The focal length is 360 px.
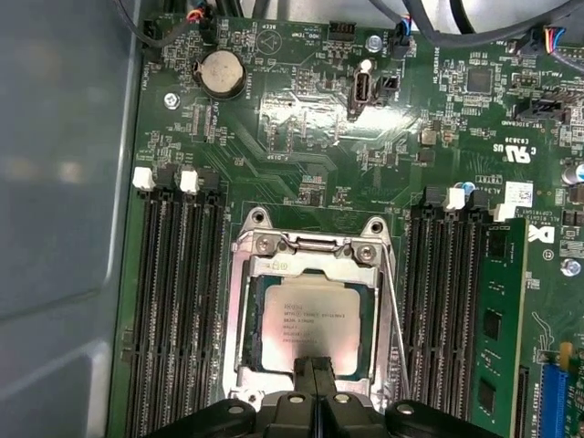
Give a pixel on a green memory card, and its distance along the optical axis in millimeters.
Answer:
[496, 319], 149 millimeters

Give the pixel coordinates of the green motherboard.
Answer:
[301,155]

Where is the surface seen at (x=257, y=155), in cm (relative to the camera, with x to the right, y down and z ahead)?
(-1.5, -3.2, 17.2)

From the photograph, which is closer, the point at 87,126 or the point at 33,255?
the point at 33,255

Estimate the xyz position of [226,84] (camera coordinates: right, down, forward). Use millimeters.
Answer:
(-29, -64, 167)

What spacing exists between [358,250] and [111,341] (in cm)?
12.3

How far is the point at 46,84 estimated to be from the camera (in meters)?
0.115

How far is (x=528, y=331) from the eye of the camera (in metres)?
0.169

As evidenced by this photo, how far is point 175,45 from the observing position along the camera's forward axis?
0.175 m

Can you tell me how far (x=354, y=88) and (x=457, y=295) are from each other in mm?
105

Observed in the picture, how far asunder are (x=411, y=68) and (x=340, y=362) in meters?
0.141

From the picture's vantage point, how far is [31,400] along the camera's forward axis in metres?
0.124

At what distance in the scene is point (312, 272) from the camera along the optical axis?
163mm

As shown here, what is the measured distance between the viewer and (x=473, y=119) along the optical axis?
6.76 inches

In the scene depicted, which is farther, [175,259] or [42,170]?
[175,259]

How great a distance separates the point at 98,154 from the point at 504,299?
0.176 meters

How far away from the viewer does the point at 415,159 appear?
0.562 ft

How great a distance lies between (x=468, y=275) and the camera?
165 mm
